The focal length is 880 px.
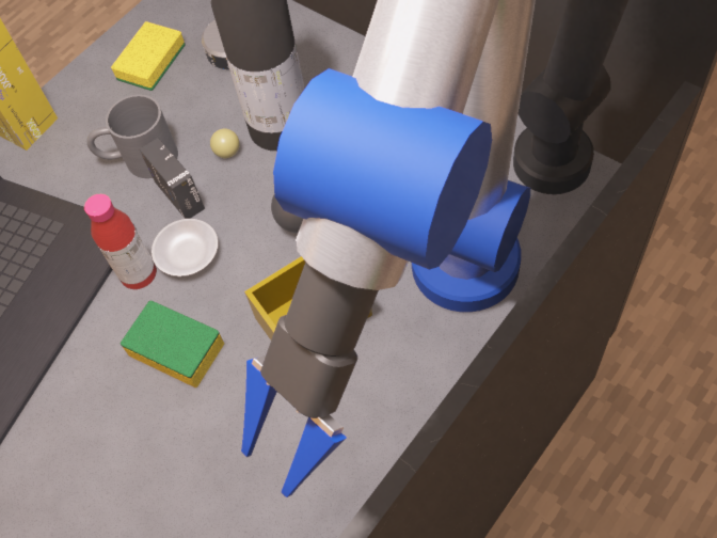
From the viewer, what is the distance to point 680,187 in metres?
1.86

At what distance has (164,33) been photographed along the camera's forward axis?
1.29 meters

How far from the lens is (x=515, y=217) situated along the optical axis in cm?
95.3

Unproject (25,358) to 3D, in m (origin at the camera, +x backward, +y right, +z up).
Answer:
(-1.056, -0.403, -0.108)

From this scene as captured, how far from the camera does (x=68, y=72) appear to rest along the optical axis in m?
1.31

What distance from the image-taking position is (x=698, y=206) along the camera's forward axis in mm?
1837

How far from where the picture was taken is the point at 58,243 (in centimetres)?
113.8

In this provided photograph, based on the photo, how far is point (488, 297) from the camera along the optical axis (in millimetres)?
1024

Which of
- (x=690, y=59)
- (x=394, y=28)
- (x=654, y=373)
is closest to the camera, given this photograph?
(x=394, y=28)

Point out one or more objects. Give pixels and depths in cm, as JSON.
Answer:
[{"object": "bottle", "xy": [120, 242], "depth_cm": 101.8}, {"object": "bowl", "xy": [185, 247], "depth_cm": 112.8}, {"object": "ball", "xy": [224, 143], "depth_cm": 117.0}]

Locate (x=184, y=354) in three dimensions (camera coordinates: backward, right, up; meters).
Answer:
(-1.015, -0.202, -0.100)

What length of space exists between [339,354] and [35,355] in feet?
1.92

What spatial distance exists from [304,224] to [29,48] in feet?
6.30

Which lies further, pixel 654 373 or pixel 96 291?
pixel 654 373

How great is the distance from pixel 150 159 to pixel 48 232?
0.566 ft

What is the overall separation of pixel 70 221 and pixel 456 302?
1.704 feet

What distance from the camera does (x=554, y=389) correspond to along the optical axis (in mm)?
1268
